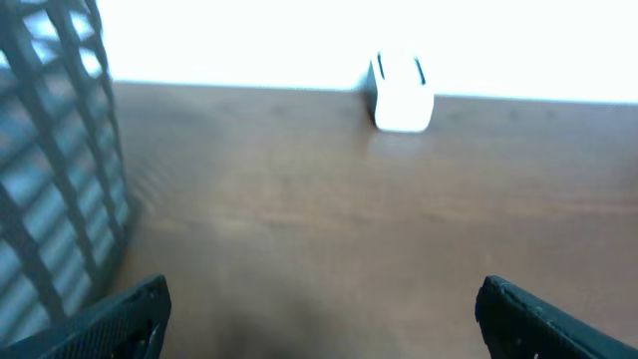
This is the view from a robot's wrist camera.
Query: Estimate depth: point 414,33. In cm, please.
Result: 57.7
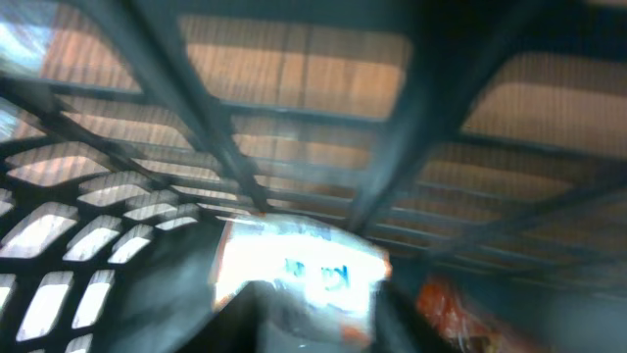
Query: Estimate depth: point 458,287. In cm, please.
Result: 16.7
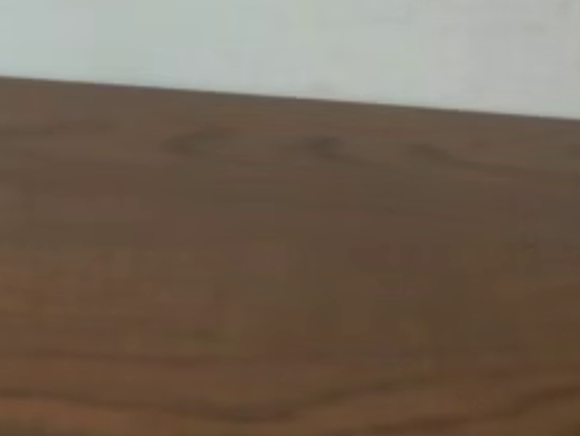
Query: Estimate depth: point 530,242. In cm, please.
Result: 47.1
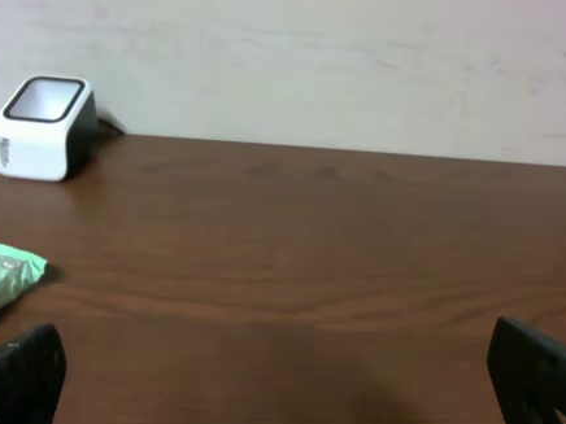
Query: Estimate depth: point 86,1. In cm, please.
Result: 49.7
